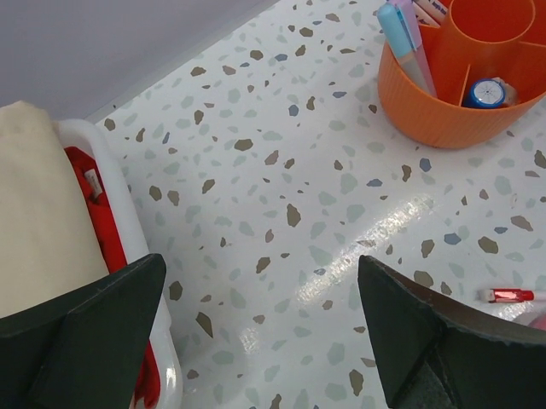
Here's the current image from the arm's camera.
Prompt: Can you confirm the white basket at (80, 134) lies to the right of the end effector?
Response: No.

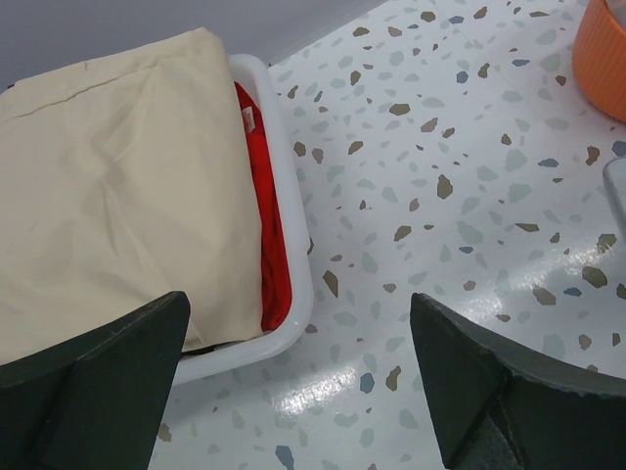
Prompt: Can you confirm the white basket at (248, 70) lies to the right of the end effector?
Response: No.

